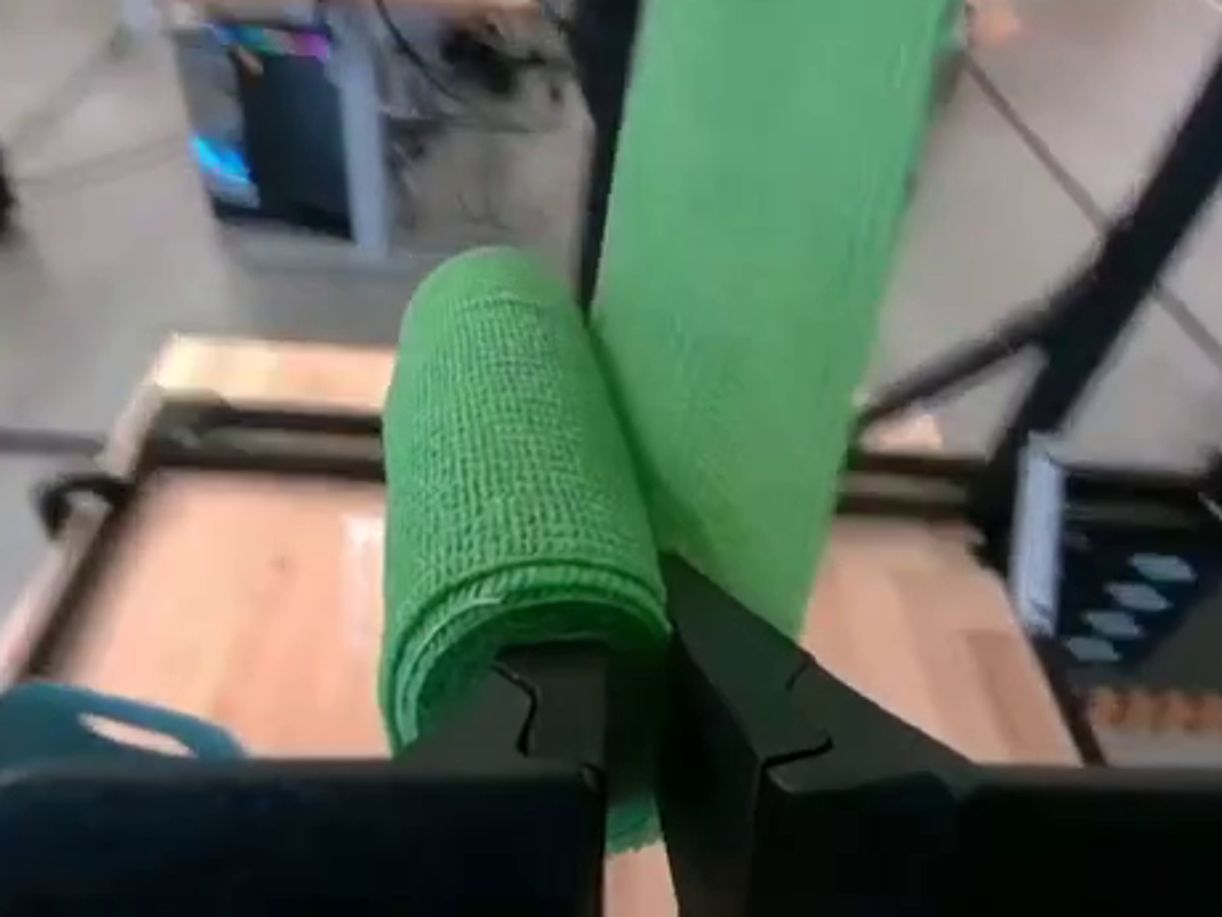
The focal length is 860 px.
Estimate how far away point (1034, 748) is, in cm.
60.0
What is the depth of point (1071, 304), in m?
0.595
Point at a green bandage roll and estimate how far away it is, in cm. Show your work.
Pixel: (519, 530)
Edges: (386, 545), (654, 550)
Size in the image = sqrt((654 - 386)^2 + (550 - 545)^2) = 268 px
Actual size ≈ 3.0 cm
Distance = focal length * actual size / size in the image = 860 * 3.0 / 268 = 9.6 cm
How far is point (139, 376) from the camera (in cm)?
199.0
